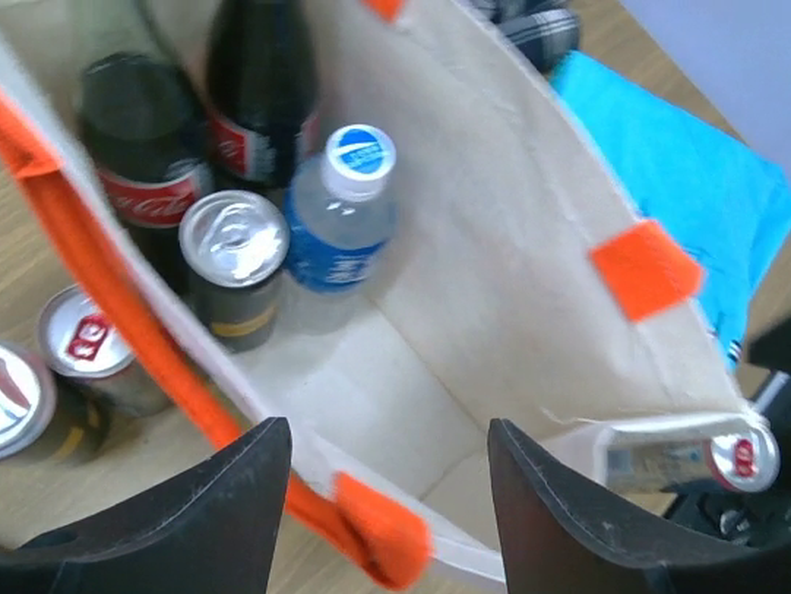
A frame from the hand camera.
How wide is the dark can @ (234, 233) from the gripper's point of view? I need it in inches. ~2.0 inches
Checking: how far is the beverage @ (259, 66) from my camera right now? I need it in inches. ~10.6 inches
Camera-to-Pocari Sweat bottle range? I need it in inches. ~11.4 inches
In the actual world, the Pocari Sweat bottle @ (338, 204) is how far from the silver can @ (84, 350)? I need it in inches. ~5.8 inches
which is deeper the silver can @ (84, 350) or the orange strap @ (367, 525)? the silver can
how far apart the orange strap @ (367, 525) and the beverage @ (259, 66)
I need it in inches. ~8.5 inches
